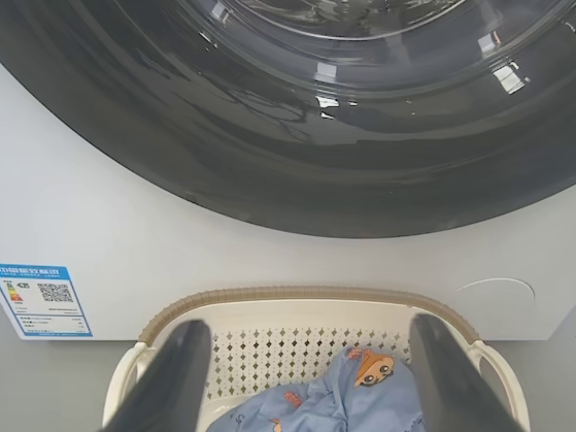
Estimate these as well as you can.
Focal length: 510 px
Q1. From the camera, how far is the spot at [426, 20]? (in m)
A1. 0.345

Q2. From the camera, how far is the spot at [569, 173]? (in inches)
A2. 13.1

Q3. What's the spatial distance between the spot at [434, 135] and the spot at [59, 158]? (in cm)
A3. 25.5

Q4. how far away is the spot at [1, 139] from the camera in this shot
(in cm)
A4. 35.3

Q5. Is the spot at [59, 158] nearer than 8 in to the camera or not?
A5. no

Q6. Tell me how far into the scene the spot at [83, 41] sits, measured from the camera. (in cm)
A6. 28.8

